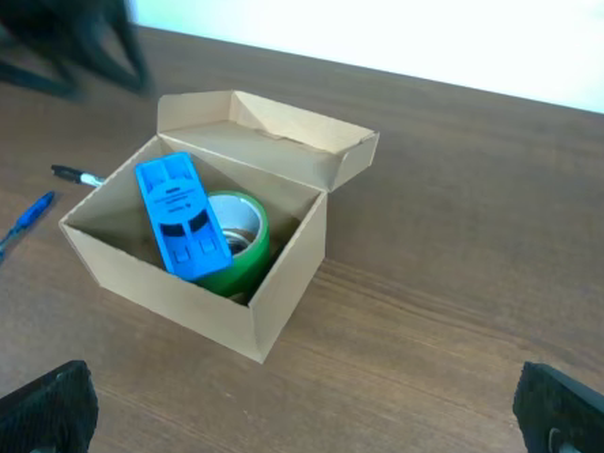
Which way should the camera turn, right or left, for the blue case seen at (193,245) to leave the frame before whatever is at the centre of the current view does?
Right.
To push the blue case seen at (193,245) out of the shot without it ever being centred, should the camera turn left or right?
Right.
